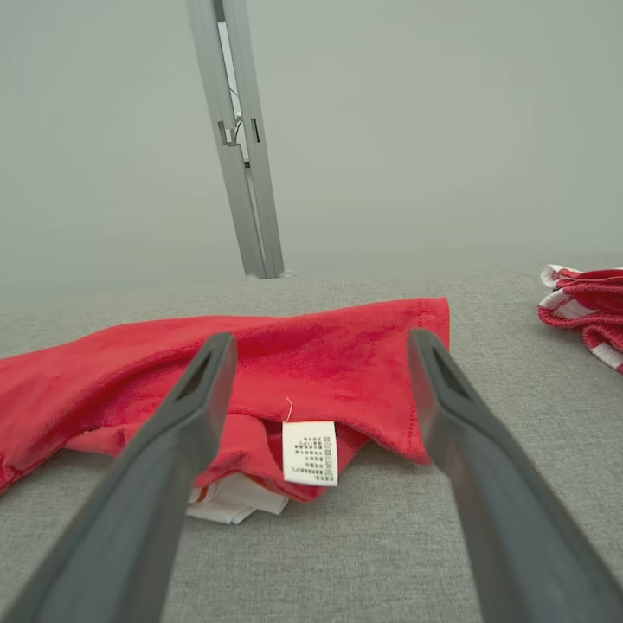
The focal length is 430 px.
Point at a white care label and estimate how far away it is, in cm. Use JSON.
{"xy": [311, 452], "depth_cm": 20.0}
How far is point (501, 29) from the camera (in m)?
0.582
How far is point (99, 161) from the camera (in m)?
0.710
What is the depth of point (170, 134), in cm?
68.2
